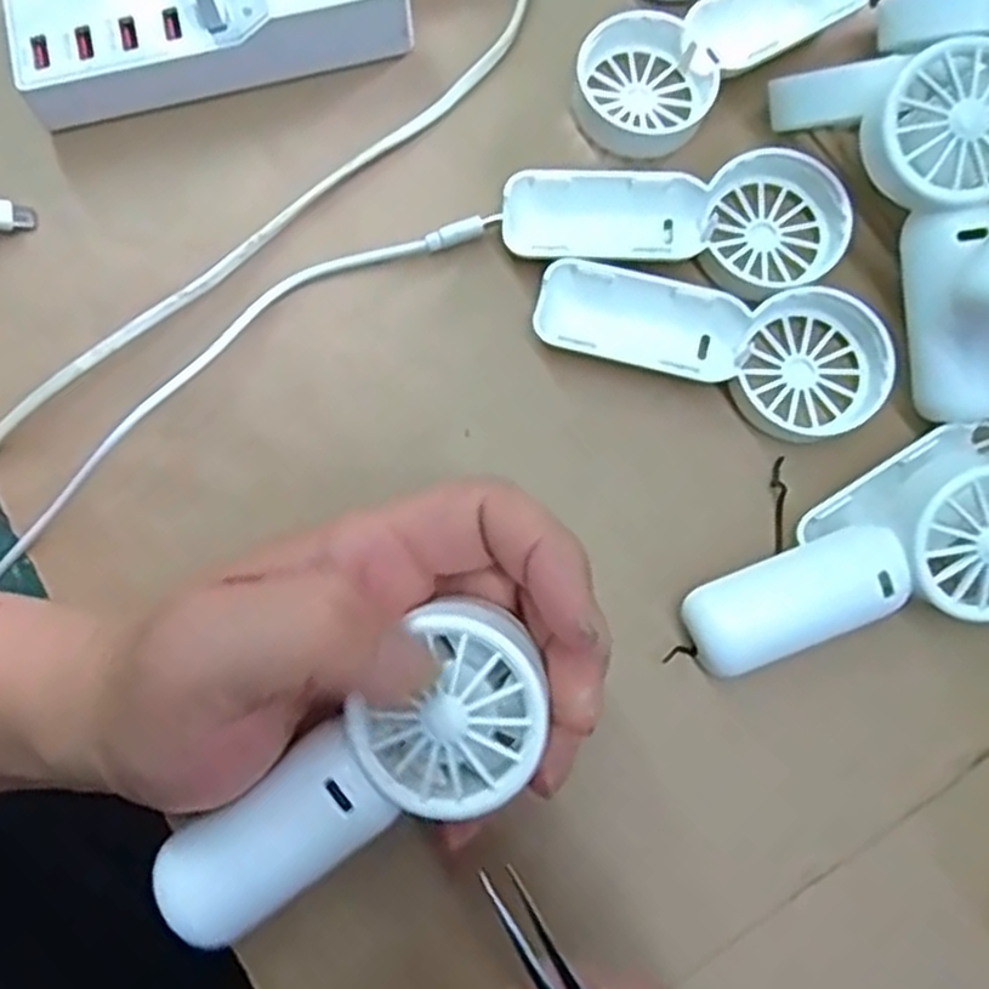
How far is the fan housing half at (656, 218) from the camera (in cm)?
30.2
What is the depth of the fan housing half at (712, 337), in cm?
29.4
